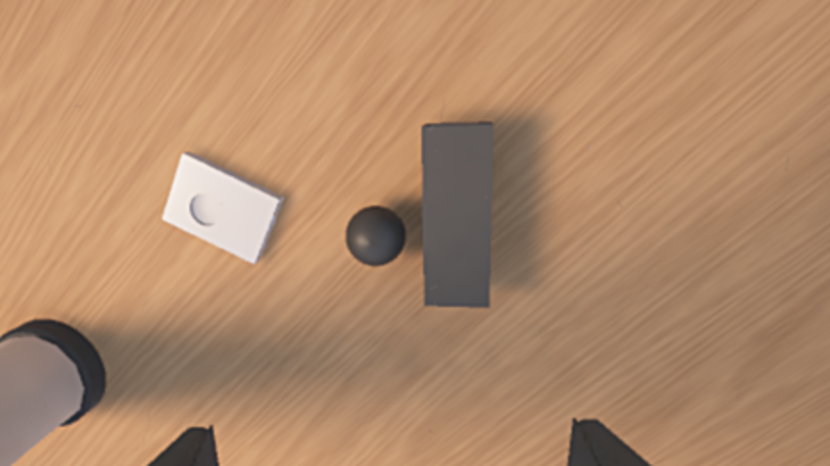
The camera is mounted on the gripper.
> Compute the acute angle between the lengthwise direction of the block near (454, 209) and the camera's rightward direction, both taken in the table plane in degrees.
89 deg
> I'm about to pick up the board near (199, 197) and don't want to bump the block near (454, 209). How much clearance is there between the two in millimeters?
99mm
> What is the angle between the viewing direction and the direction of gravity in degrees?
16 deg
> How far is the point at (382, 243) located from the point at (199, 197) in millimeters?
142mm
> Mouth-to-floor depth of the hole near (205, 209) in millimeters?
5mm
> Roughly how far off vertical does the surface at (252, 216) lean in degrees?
90 deg
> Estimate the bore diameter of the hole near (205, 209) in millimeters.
23mm
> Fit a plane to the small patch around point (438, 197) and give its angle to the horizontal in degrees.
0 deg
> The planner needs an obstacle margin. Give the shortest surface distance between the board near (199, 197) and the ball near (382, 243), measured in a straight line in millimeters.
52mm
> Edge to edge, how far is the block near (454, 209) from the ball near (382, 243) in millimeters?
12mm
